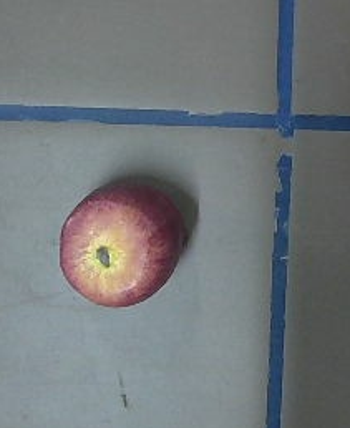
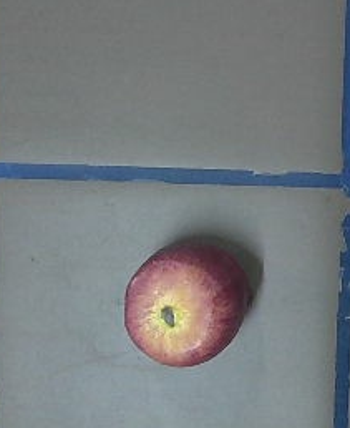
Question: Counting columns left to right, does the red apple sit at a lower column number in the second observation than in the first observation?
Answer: No.

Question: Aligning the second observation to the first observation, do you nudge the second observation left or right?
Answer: Left.

